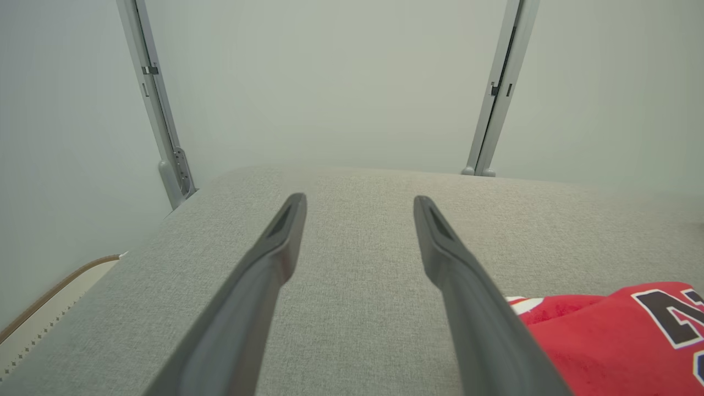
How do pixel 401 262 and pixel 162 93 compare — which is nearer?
pixel 401 262

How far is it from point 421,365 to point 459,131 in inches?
28.85

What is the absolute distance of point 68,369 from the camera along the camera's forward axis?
19.6cm

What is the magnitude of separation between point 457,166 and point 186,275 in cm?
80.1

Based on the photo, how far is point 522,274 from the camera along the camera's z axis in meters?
0.286

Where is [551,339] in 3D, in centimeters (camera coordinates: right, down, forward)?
(14.6, 11.0, 18.9)

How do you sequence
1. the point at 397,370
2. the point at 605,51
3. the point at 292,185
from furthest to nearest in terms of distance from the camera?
the point at 605,51 > the point at 292,185 > the point at 397,370

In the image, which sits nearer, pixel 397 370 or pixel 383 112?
pixel 397 370

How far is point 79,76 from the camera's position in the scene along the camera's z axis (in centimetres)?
51.9

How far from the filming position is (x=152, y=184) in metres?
0.749

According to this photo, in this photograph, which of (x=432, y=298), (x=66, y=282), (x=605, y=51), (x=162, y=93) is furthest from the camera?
(x=162, y=93)

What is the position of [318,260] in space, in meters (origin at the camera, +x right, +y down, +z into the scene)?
(-0.037, 0.079, 0.297)

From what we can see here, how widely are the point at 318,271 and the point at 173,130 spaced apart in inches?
33.49

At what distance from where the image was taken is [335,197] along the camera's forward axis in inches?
16.26

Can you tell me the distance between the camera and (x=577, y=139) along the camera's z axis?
78.5 centimetres

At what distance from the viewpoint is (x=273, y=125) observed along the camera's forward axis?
2.774 ft

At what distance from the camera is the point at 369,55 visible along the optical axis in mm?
730

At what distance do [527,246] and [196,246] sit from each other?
1.321 ft

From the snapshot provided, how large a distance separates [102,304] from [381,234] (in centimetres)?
30.3

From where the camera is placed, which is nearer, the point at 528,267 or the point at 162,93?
the point at 528,267

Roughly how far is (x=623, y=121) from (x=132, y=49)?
1.356 m

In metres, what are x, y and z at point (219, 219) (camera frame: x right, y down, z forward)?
(-0.183, 0.042, 0.367)

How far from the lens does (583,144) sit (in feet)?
2.590
